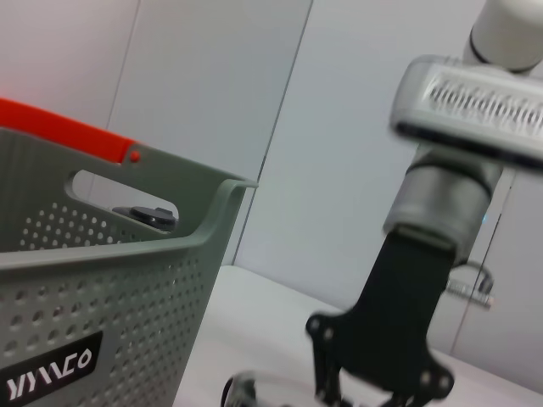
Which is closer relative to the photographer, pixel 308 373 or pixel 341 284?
pixel 308 373

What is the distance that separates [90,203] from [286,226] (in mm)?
491

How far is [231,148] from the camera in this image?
0.812 metres

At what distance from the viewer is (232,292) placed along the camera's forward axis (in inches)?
29.58

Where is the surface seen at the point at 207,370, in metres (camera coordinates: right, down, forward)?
(-0.054, 0.153, 0.482)

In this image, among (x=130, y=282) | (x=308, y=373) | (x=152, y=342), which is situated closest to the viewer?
(x=130, y=282)

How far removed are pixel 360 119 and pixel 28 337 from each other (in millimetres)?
713

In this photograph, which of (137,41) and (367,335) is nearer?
(367,335)

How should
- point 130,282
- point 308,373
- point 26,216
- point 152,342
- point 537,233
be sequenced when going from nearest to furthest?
1. point 130,282
2. point 152,342
3. point 26,216
4. point 308,373
5. point 537,233

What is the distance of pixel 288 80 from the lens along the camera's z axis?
34.49 inches

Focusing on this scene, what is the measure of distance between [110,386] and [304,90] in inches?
26.82

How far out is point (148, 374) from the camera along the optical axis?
305 millimetres

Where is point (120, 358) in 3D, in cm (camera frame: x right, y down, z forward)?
(-7.5, 7.8, 26.8)

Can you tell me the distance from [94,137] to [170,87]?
216mm

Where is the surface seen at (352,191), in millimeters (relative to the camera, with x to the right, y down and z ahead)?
(142, -25, 853)

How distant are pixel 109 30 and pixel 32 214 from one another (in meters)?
0.200

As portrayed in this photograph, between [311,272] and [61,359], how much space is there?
0.680m

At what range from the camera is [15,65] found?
44.1cm

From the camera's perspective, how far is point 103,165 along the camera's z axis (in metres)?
0.432

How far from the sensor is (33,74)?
1.503 ft

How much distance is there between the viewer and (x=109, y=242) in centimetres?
42.9

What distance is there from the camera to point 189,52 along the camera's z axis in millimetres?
641

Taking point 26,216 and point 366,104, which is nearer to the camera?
point 26,216
